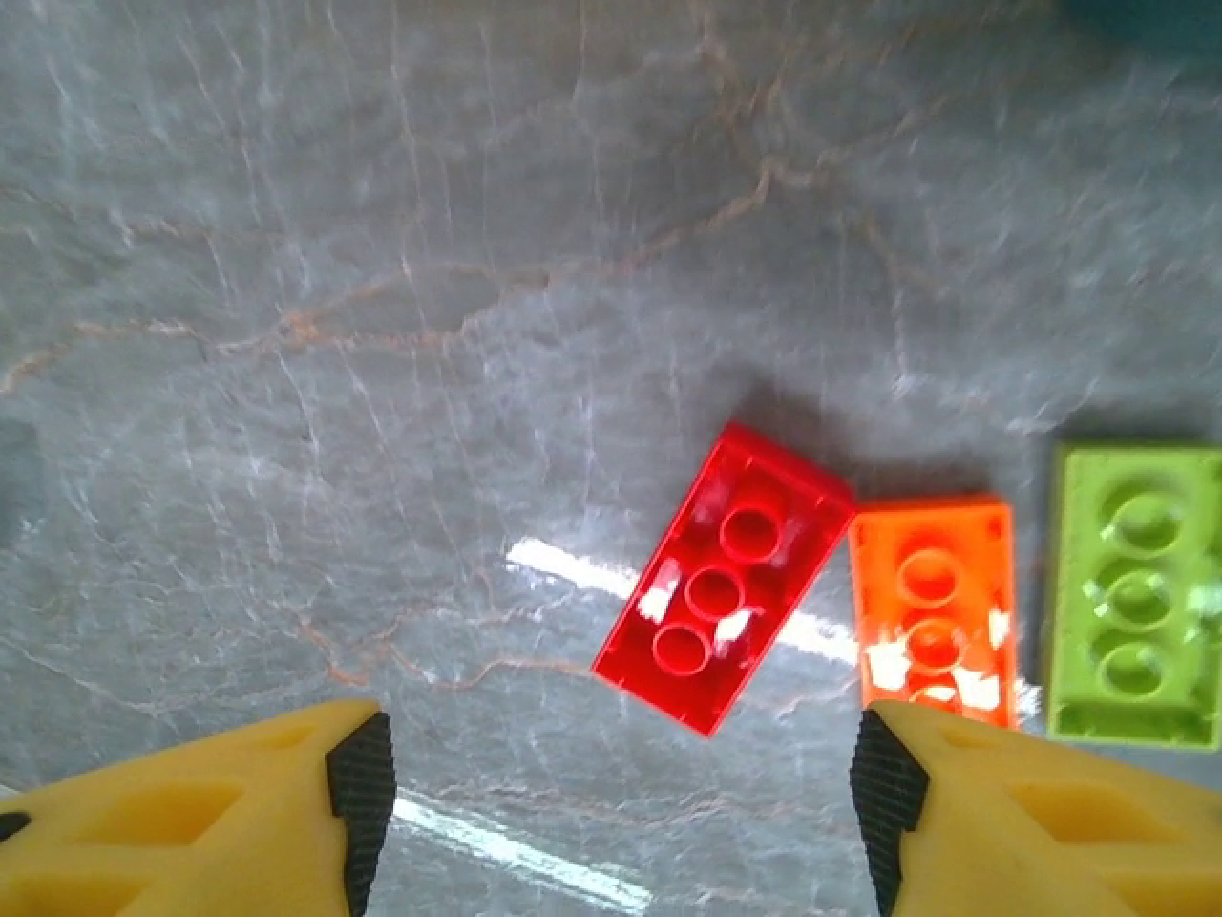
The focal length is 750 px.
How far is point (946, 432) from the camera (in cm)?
16.3
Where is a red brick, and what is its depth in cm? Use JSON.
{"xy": [726, 579], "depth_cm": 16.4}
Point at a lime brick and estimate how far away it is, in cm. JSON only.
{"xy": [1140, 595], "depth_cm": 15.2}
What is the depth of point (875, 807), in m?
0.09
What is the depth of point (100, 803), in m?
0.07
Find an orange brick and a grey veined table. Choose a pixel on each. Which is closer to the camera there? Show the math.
Orange brick: pixel (934, 608), depth ≈ 16.2 cm
Grey veined table: pixel (384, 287), depth ≈ 18.7 cm
Compare the depths: 16.2 < 18.7
Closer to the camera: orange brick
